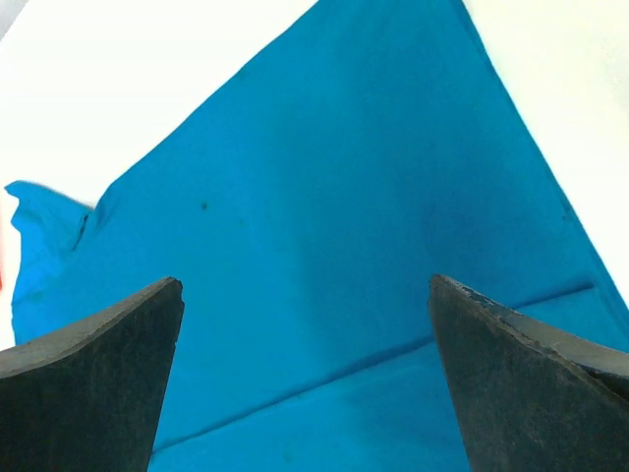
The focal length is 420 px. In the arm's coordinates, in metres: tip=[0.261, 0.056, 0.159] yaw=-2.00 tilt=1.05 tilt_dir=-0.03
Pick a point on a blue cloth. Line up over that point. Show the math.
Blue cloth: at (350, 179)
Where the gripper would land: (431, 272)
Offset right in the image ≈ -0.056 m
Offset up in the image ≈ 0.065 m
Image right, in the arm's axes = (cos(yaw), sin(yaw)) = (cos(-2.00), sin(-2.00)) = (-0.416, -0.909)
Image up, in the arm's axes = (-sin(yaw), cos(yaw)) = (0.909, -0.416)
Move = offset right * image right + offset up * image up = -0.056 * (-0.416, -0.909) + 0.065 * (0.909, -0.416) = (0.082, 0.024) m
Goal = tip + move = (0.261, 0.056) + (0.082, 0.024) = (0.343, 0.080) m
Distance to move = sqrt(0.082^2 + 0.024^2) = 0.085 m
Lined up before the move (within 0.02 m)? 0.085 >= 0.02, so no
